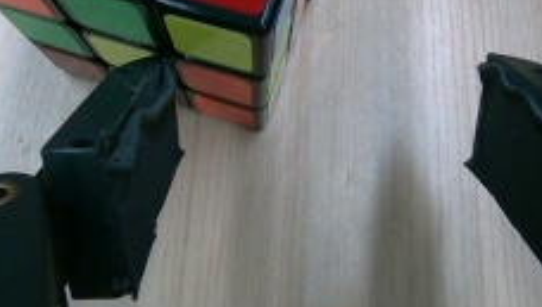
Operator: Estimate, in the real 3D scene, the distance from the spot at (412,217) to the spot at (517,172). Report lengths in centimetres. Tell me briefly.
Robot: Roughly 4cm.
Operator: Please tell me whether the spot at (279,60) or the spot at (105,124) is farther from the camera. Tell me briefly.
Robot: Probably the spot at (279,60).
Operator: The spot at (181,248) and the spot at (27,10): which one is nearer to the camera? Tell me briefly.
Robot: The spot at (27,10) is closer.
